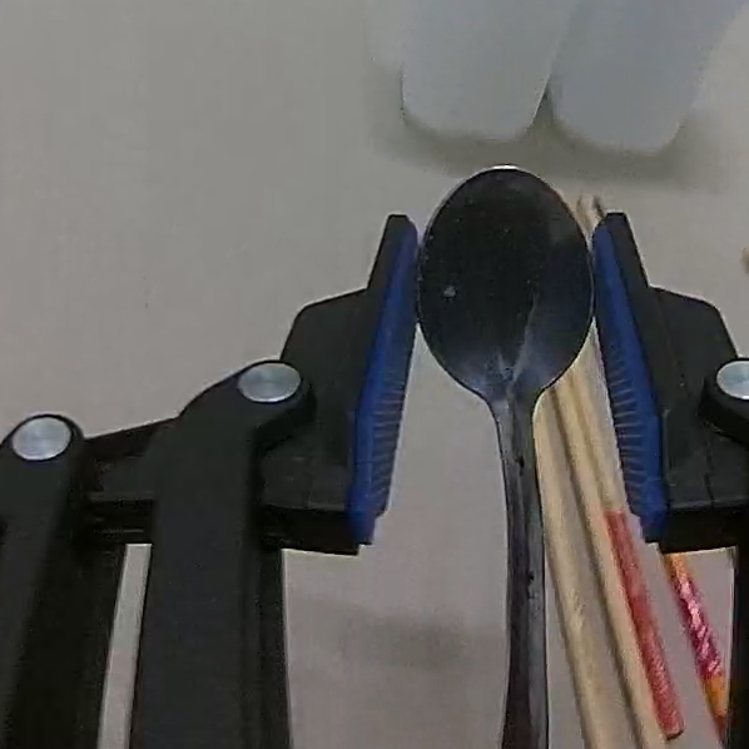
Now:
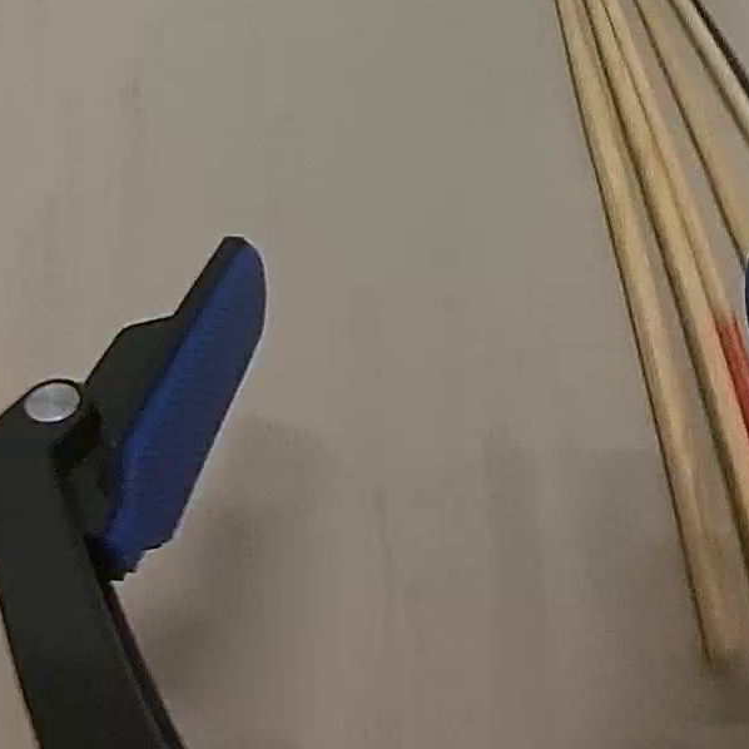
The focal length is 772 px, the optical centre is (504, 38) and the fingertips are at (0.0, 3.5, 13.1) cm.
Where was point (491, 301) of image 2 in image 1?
[426, 494]
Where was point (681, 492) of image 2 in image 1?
[572, 640]
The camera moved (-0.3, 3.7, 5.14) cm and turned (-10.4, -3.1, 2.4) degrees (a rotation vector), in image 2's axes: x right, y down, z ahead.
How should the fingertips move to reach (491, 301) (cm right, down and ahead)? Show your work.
In image 1: (426, 494)
Lens distortion: too large to triangulate
Depth by eye ~ 17.7 cm
Right of the camera ~ -0.3 cm
Down from the camera ~ 6.3 cm
From the fingertips = (right, down, depth) - fingertips = (-0.3, 6.3, 17.7) - (0.0, 3.5, 13.1) = (-0.3, 2.8, 4.6) cm
Is that point where the fingertips would close? no
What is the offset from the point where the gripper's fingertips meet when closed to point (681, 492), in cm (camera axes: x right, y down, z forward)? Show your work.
In image 1: (572, 640)
Lens distortion: significant, but it mostly cancels in the depth
With the camera's turn undone = (572, 640) rotated by (10.4, 3.1, -2.4) degrees = (624, 440)
Disparity in x = 624 - 681 = -57 px
Pixels from centre = 624 - 504 = 120 px
Depth = (focal length * move right - pixels from centre * move ahead) / disparity = (772 * (-0.3) - 120 * 5.14) / (-57) = (-231.6 - 616.8) / (-57) = -848.4 / (-57) = 14.9 cm
Right of the camera ~ 4.0 cm
Down from the camera ~ 10.2 cm
From the fingertips = (right, down, depth) - fingertips = (4.0, 10.2, 14.9) - (0.0, 3.5, 13.1) = (4.0, 6.7, 1.8) cm
Is that point where the fingertips would close? no
